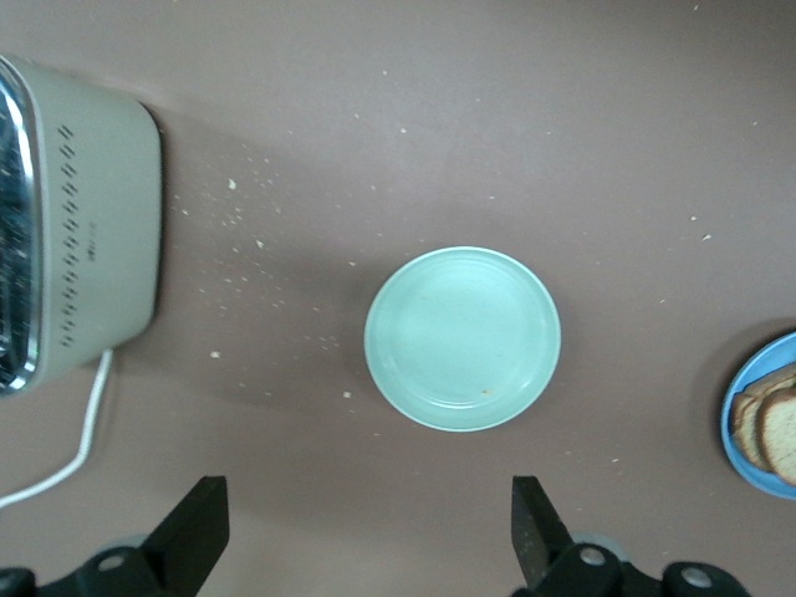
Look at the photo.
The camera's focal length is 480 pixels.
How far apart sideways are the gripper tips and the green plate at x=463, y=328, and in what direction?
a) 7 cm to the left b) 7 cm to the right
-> b
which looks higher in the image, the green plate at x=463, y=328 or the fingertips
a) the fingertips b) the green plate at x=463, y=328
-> b
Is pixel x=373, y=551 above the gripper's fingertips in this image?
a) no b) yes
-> a
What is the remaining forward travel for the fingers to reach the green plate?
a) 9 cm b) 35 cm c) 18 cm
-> b
